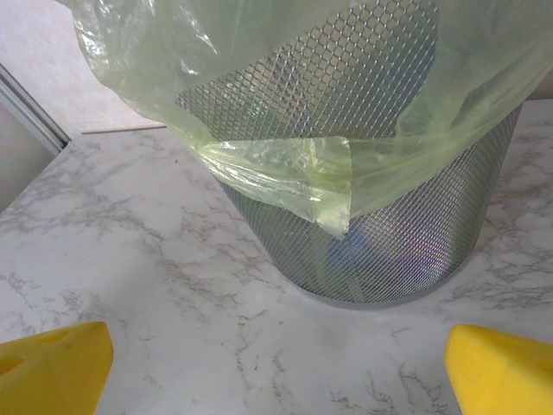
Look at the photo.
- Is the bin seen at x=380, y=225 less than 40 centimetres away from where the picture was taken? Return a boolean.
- true
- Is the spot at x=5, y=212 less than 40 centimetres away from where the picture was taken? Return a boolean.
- false
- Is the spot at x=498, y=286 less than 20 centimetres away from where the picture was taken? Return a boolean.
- false
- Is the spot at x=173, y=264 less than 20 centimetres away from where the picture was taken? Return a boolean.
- false
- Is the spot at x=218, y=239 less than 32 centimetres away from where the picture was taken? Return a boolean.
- false
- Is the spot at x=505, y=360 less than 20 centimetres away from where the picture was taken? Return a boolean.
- true
